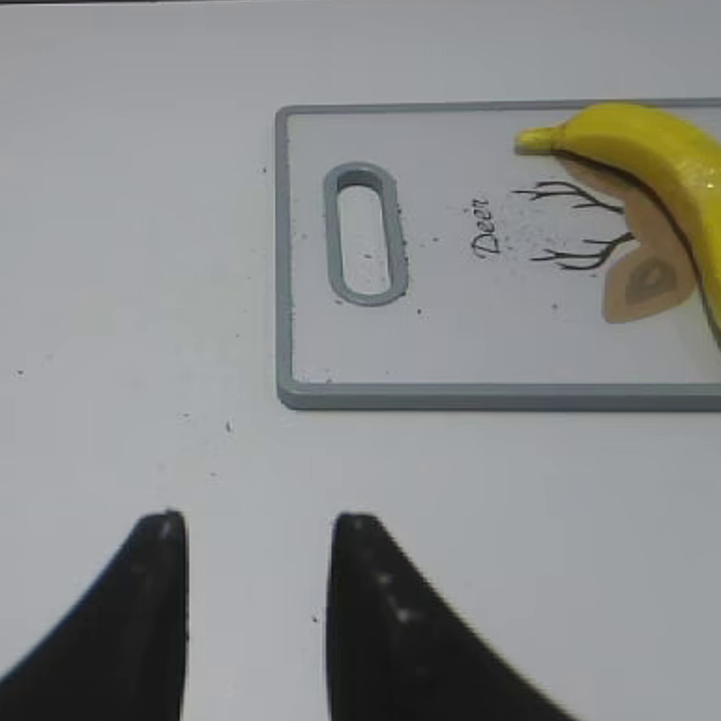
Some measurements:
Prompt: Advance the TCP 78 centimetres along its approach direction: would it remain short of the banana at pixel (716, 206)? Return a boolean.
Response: False

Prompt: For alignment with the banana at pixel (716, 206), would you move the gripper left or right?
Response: Right, that's it.

